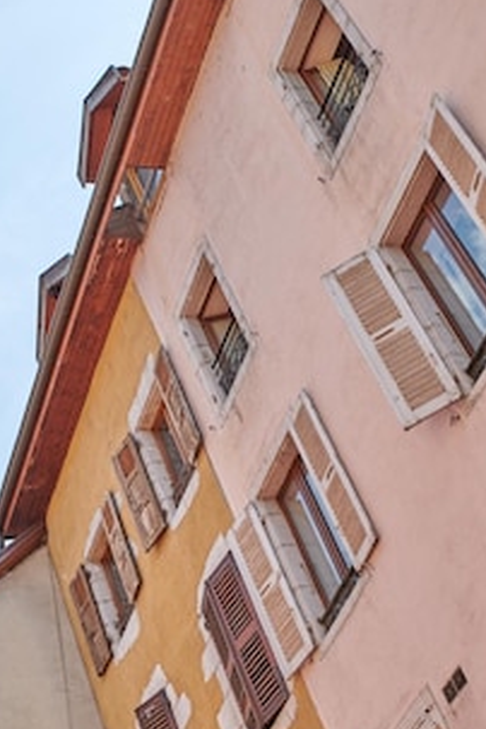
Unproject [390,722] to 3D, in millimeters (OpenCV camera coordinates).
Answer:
(1079, 2614, 9742)

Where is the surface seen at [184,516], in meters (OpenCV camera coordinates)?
(-0.58, 1.48, 13.26)

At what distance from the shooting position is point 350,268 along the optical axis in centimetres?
1014

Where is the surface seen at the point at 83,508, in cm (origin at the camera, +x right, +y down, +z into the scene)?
(-185, 167, 1567)

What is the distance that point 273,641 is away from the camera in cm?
1122

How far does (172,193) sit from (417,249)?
4.03 meters

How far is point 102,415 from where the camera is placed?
1513 centimetres

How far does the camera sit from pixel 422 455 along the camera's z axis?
31.5 feet

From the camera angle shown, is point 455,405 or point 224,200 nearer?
point 455,405

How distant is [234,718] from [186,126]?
5.63m

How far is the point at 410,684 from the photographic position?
31.4 ft

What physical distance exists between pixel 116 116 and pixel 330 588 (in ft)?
17.1

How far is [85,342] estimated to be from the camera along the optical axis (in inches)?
595

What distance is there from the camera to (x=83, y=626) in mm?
15551

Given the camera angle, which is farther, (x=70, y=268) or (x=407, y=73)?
(x=70, y=268)

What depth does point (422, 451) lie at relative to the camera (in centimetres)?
960

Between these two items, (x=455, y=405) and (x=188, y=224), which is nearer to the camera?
(x=455, y=405)

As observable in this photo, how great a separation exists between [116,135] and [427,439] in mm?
5427

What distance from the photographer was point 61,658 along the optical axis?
15.8 m

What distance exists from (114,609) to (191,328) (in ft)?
12.1

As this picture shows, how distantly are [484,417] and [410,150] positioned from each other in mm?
2156
